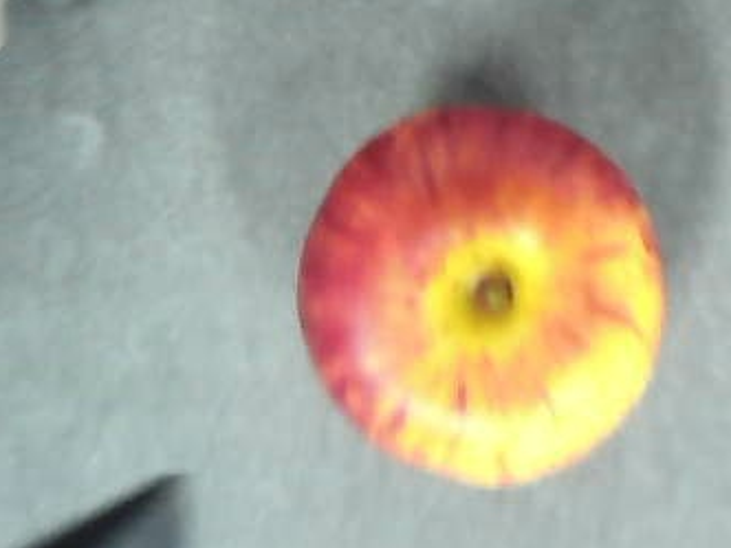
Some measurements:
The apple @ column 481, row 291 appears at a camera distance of 18.3 cm.
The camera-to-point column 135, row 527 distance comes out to 11.3 cm.
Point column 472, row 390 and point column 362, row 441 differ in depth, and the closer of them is point column 472, row 390.
